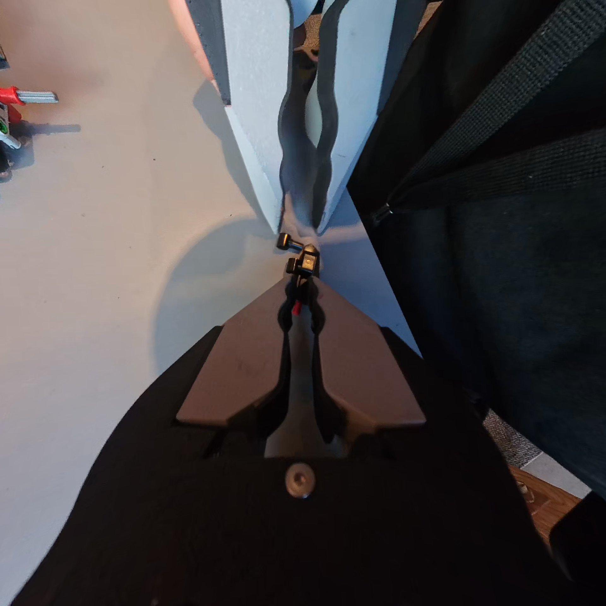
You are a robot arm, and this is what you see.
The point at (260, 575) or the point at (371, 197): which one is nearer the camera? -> point at (260, 575)
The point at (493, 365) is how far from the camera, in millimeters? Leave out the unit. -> 141
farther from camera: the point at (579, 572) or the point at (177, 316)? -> point at (579, 572)
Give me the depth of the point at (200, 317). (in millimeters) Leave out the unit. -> 143
